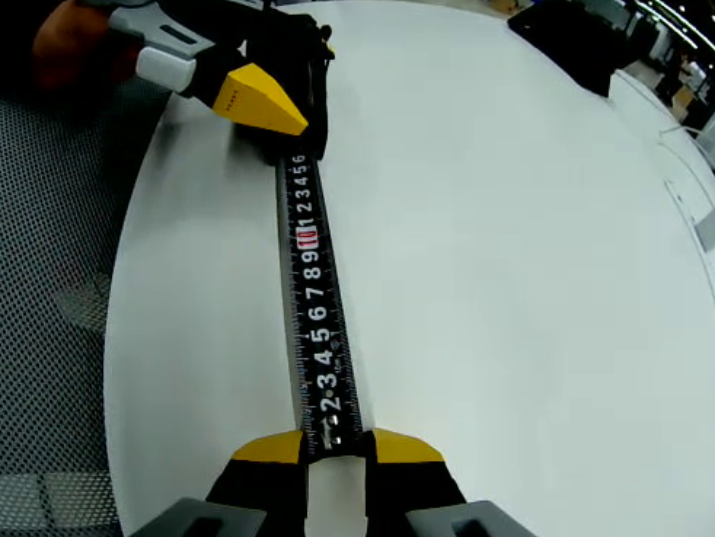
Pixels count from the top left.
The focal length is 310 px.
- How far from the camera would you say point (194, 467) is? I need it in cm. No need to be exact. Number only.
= 11
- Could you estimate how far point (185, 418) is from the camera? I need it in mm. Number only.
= 123
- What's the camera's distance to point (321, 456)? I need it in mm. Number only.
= 98
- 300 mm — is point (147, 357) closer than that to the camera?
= yes
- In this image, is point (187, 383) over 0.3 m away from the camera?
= no
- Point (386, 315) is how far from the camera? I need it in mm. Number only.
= 152
